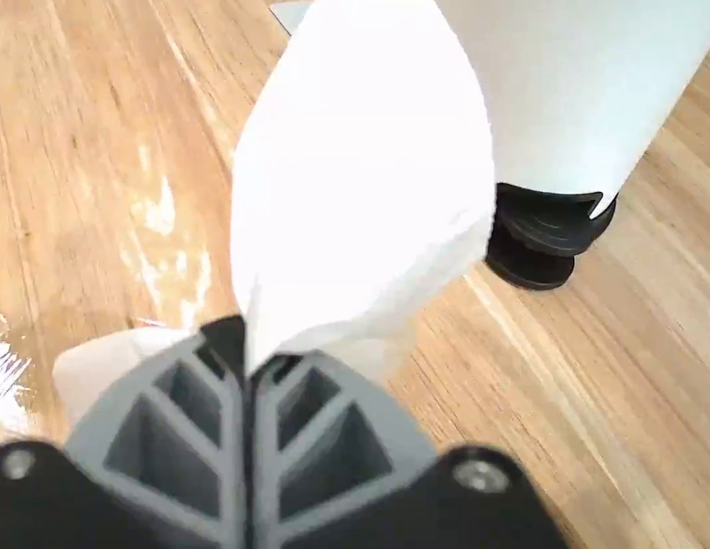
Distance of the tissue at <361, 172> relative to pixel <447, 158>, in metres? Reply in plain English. As the crow flies, pixel <447, 158> to the tissue at <361, 172> is 0.017 m.
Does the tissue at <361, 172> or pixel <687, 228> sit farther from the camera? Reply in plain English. For the tissue at <361, 172> versus pixel <687, 228>, the deeper object is pixel <687, 228>.
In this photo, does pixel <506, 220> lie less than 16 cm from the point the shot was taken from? Nope
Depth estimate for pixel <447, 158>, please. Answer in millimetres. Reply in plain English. Along the camera's viewing axis, pixel <447, 158> is 123 mm out.
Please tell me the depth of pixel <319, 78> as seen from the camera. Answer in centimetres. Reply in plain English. The estimated depth of pixel <319, 78> from the camera is 12.5 cm.
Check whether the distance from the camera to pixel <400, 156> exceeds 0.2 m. Nope
